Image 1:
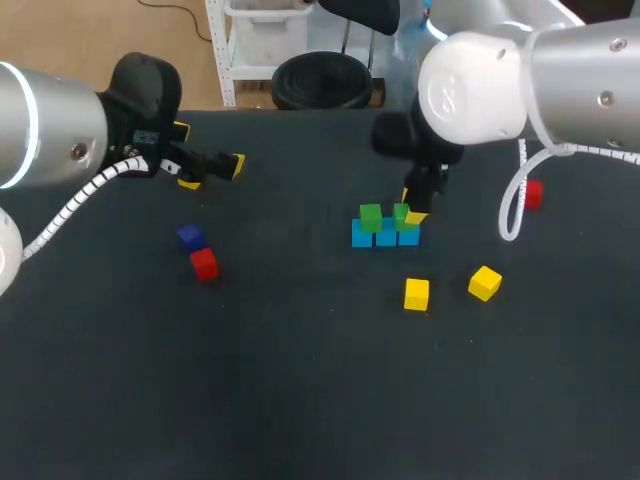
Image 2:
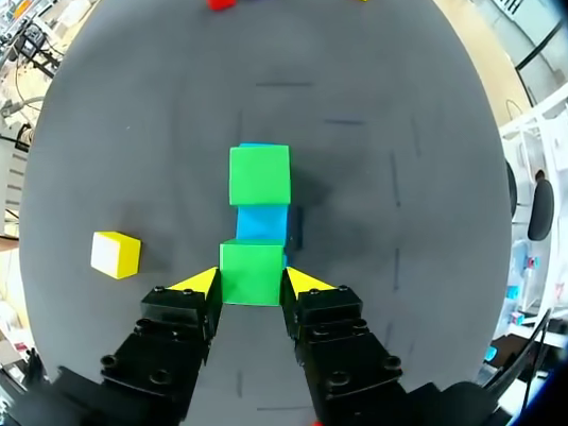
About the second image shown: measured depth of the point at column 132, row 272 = 15 cm
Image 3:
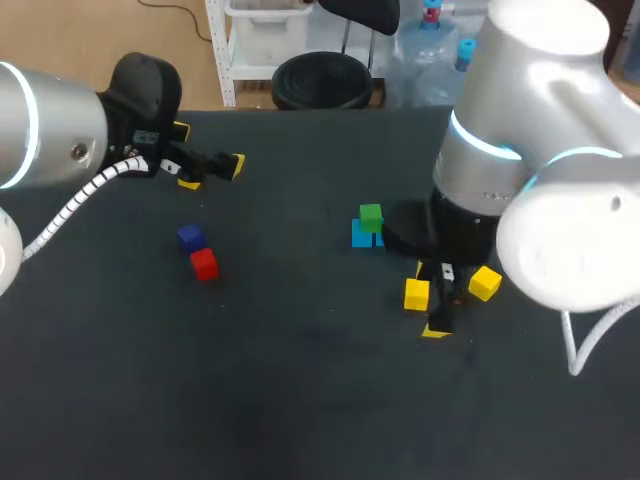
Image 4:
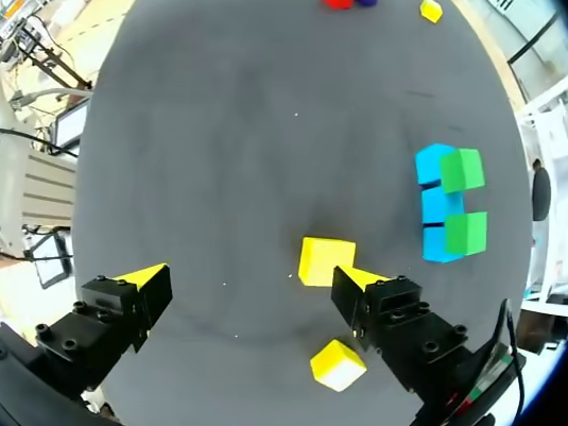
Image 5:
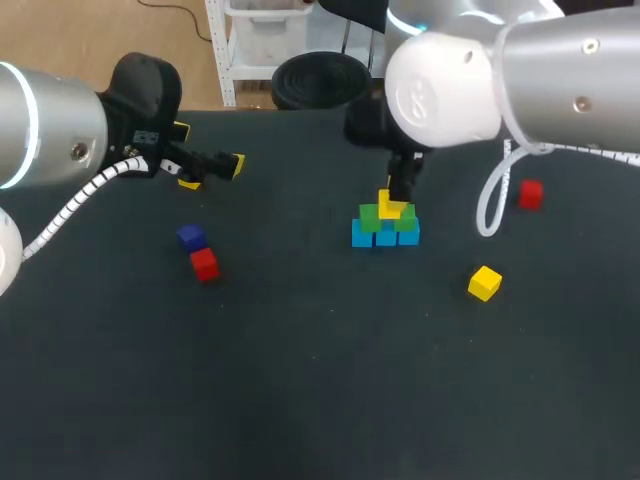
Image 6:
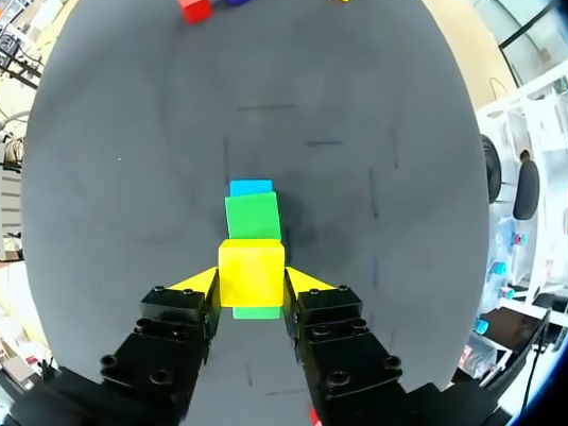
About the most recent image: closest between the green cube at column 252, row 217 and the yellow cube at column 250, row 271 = The yellow cube
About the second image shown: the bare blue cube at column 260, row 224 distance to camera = 14 cm
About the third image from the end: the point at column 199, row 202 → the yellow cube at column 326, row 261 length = 10 cm
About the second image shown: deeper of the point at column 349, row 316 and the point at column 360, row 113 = The point at column 360, row 113
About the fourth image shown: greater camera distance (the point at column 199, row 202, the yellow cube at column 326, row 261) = The point at column 199, row 202
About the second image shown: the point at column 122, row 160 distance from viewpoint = 16 cm
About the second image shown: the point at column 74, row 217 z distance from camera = 16 cm
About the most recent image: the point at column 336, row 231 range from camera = 19 cm
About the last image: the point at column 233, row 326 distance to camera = 19 cm
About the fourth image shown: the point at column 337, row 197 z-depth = 17 cm
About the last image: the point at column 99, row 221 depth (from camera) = 17 cm
